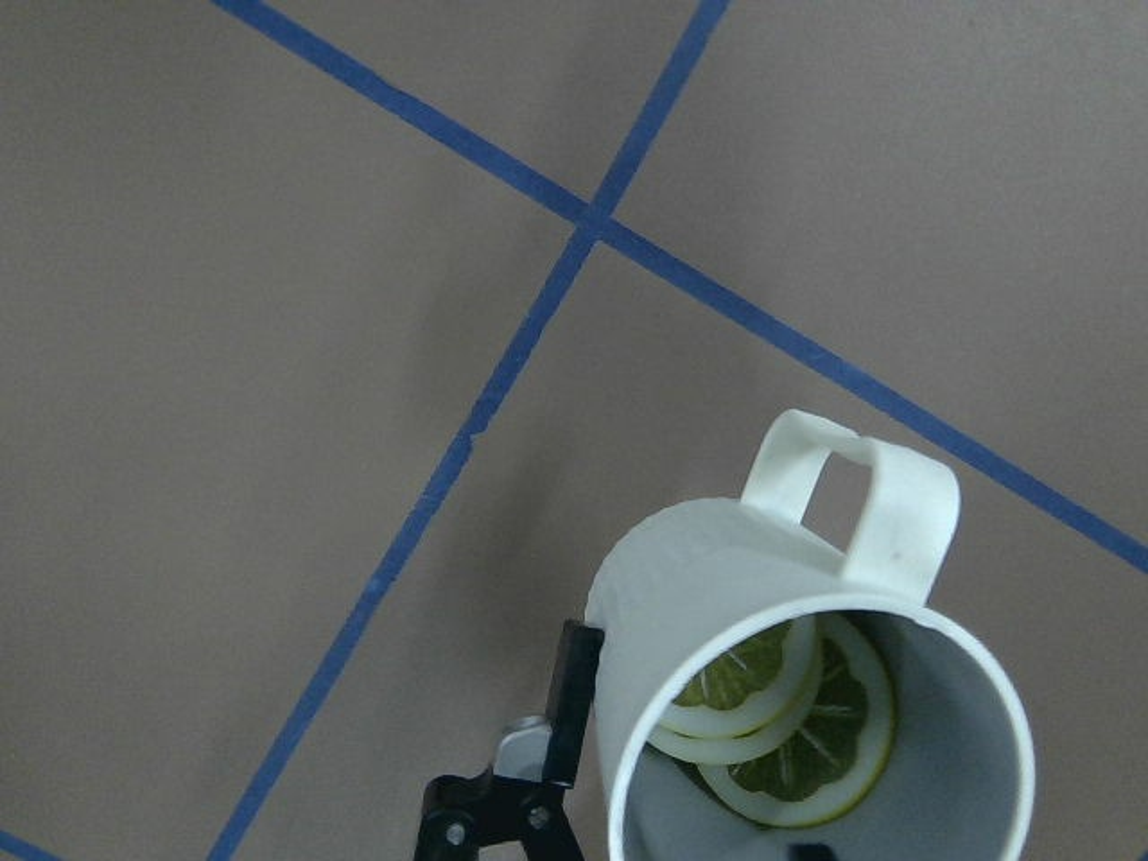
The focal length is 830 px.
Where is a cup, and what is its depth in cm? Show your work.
Location: (711, 573)
Edges: (605, 635), (973, 635)
Size in pixels = 973 − 605 = 368 px
Physical size ≈ 7.9 cm
Distance from the camera = focal length × physical size / size in pixels = 830 × 7.9 / 368 = 17.8 cm
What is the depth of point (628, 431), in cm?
35.9
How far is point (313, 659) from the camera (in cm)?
38.0
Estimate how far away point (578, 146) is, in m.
0.332
